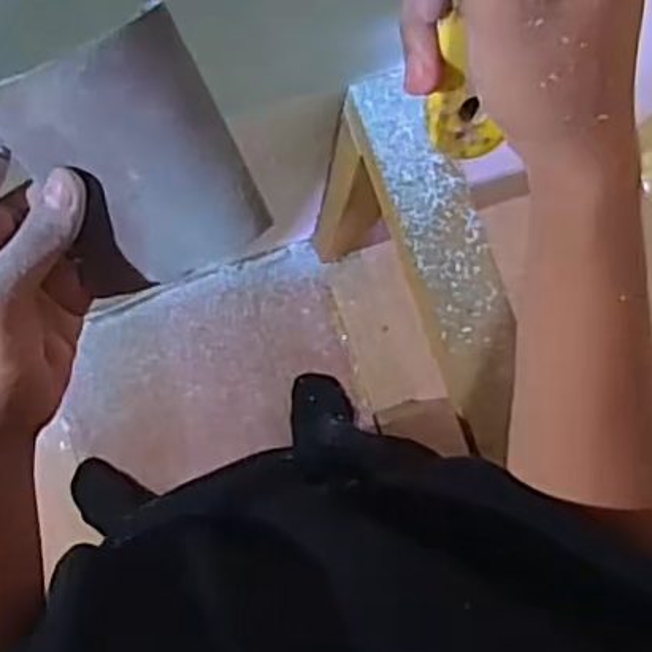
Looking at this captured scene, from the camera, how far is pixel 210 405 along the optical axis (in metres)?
1.605

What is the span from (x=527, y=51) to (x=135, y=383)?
54.89 inches

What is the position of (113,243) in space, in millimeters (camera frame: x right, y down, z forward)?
(-89, -34, 365)

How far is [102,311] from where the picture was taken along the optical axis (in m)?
1.599

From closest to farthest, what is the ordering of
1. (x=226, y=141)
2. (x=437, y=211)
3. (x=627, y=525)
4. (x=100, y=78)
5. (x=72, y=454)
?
(x=100, y=78)
(x=226, y=141)
(x=627, y=525)
(x=437, y=211)
(x=72, y=454)

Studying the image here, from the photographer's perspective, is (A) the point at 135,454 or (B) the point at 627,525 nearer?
(B) the point at 627,525

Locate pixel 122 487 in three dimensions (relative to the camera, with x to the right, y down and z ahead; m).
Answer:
(-0.375, 0.298, 1.596)

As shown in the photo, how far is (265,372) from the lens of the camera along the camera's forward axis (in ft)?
5.239

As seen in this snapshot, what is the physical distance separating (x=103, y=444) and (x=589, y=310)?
1366 mm

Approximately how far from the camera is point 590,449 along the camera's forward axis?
38.1cm

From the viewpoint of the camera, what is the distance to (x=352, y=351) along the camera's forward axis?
164.0 centimetres

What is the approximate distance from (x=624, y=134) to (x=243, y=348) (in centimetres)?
130.9

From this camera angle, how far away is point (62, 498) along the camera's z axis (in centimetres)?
157.8

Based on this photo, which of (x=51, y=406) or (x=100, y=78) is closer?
(x=100, y=78)

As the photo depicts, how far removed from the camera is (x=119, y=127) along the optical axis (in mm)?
337

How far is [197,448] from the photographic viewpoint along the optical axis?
5.241 ft

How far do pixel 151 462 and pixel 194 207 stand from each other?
1296 millimetres

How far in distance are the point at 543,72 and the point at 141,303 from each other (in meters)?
1.362

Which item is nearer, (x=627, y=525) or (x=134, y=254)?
(x=134, y=254)

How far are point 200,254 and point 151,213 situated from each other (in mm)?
28

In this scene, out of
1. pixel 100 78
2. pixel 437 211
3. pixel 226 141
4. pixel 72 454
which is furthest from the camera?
pixel 72 454

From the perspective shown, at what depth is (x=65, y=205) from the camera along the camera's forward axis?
1.138 ft

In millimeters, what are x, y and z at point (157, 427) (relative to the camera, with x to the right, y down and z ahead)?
(-311, 187, 1604)
